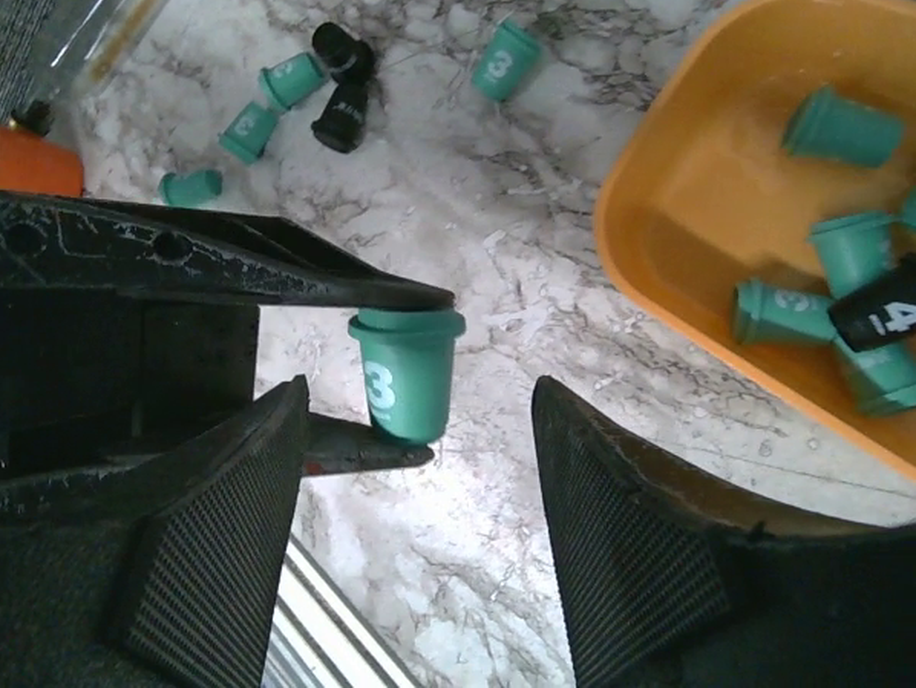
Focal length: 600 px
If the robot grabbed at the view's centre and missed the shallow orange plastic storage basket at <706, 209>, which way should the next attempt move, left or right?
right
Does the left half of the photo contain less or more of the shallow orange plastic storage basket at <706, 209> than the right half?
less
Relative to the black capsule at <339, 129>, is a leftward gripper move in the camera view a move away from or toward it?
toward
